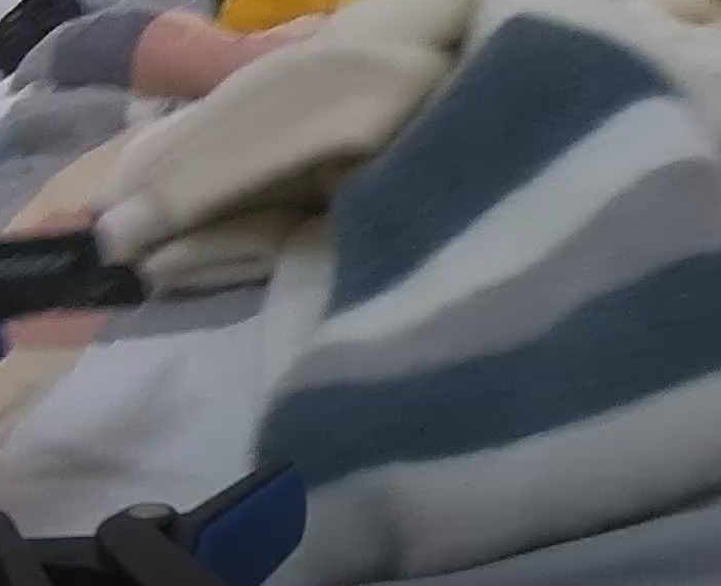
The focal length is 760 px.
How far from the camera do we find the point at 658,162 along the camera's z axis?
0.243m

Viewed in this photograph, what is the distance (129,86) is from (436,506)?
0.739 metres

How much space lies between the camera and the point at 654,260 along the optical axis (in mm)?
219

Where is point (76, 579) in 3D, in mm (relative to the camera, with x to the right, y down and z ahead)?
(-37, 34, 85)

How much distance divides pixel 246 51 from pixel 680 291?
2.139ft

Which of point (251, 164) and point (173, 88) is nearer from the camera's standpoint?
point (251, 164)

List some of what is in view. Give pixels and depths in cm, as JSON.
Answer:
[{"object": "sweater", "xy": [584, 318], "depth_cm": 21.7}]

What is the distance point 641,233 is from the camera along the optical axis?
227mm

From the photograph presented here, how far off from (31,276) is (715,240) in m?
0.236

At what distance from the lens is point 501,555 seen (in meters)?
0.185

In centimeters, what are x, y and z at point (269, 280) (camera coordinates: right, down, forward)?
(-4.5, -0.6, 37.7)

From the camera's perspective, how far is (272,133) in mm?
395

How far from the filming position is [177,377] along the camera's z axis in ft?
1.057

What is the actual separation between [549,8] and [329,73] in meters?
0.119

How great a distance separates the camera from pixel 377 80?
0.371 metres

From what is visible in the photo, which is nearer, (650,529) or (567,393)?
(650,529)

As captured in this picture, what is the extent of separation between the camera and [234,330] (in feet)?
1.134

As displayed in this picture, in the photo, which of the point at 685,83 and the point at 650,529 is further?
the point at 685,83
